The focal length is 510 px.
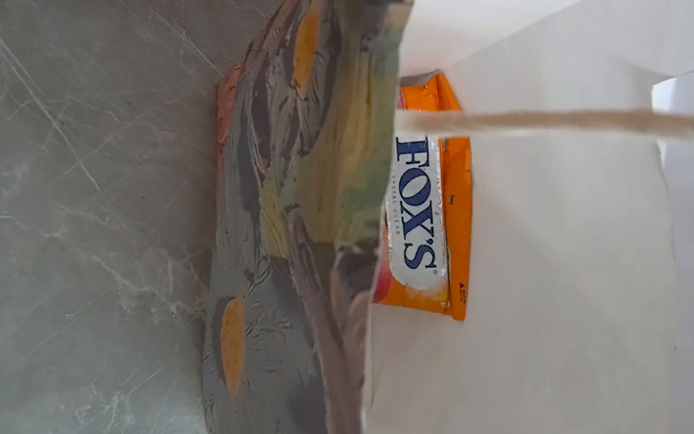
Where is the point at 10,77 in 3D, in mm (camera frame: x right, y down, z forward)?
(-190, -75, 296)

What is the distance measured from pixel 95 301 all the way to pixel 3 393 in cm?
6.1

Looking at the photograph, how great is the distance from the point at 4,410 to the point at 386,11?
0.309 m

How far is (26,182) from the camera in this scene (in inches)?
11.70

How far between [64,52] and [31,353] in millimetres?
162

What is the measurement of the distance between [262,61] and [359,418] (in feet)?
0.373

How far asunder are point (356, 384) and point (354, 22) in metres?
0.061

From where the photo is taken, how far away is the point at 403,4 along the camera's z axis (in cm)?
8.7

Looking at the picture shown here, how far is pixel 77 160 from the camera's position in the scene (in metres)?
0.307

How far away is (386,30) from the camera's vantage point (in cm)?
8.6

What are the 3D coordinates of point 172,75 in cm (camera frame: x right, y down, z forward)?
(-11.1, -8.5, 32.8)

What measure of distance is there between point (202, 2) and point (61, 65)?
93 mm

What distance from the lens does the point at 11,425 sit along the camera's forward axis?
0.956ft

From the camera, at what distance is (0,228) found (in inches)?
11.49

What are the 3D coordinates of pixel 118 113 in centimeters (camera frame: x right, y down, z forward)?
(-13.8, -6.0, 31.6)

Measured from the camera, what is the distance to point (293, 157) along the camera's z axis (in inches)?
4.76

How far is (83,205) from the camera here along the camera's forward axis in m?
0.307

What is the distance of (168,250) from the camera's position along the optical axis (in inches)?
12.72
